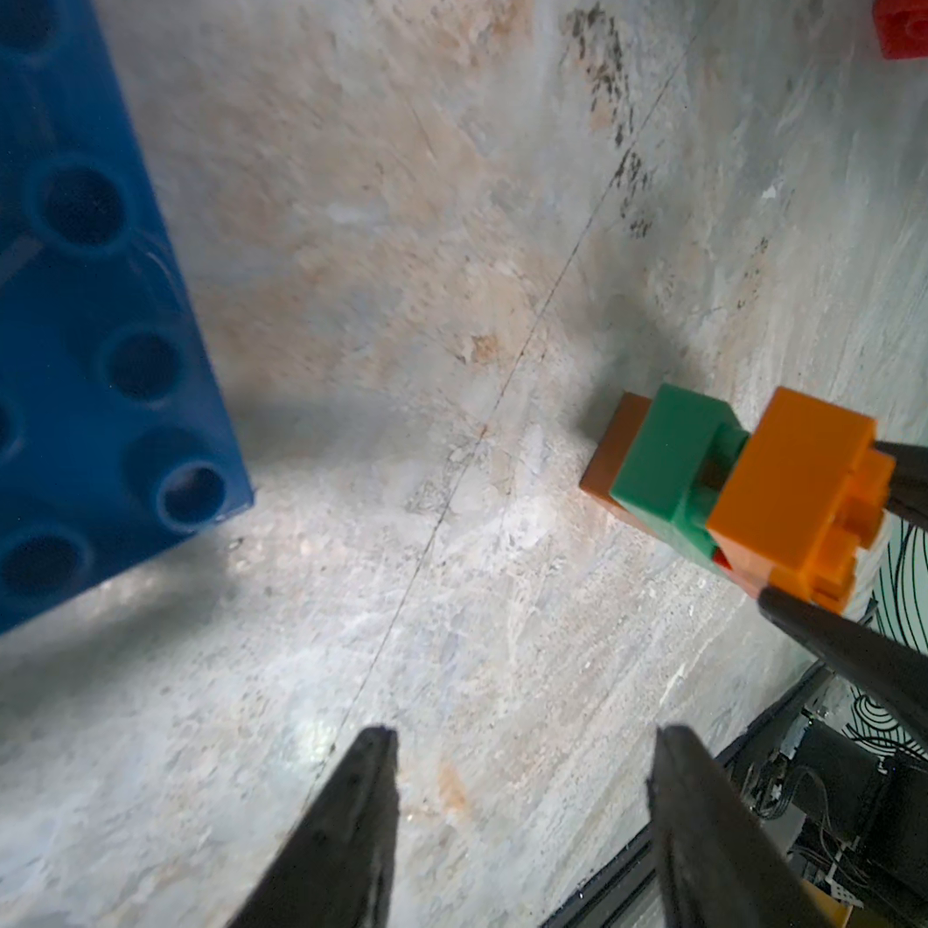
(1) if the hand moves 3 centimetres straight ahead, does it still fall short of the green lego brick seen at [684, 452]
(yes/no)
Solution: yes
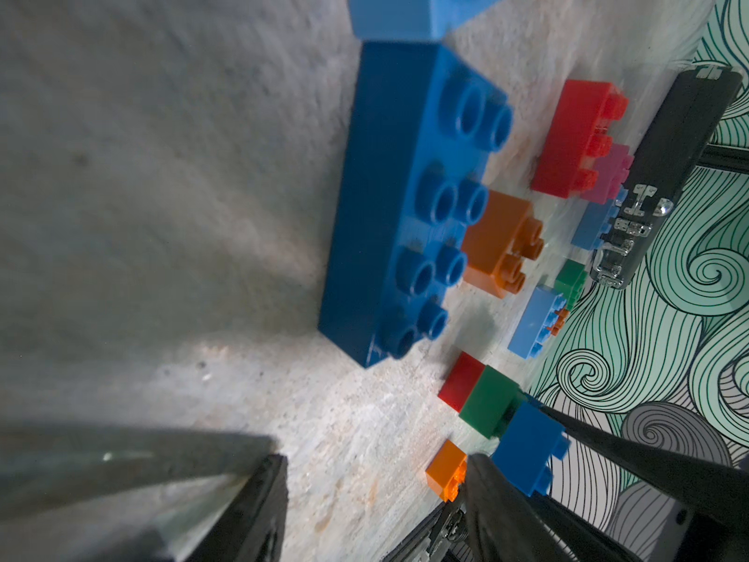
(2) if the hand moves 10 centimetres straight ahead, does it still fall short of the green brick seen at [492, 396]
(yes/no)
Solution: no
